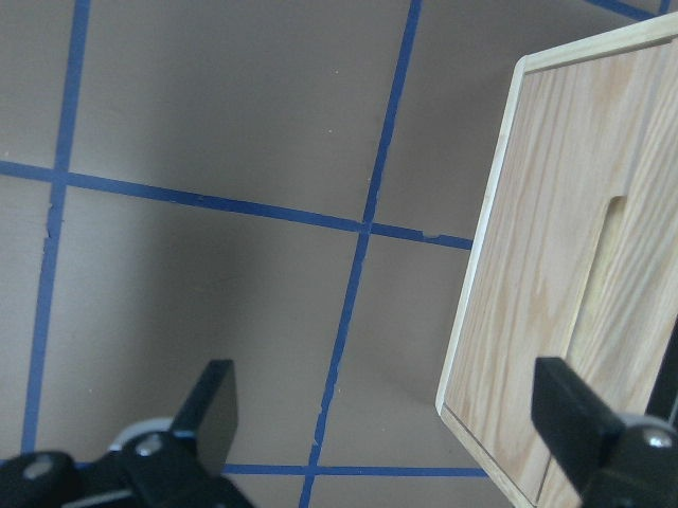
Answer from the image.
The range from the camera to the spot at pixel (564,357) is 32.7cm.
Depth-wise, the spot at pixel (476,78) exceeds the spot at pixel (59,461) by 32.8cm.
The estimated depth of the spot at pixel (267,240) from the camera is 40.9cm.
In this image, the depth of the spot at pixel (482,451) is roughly 40.0cm.
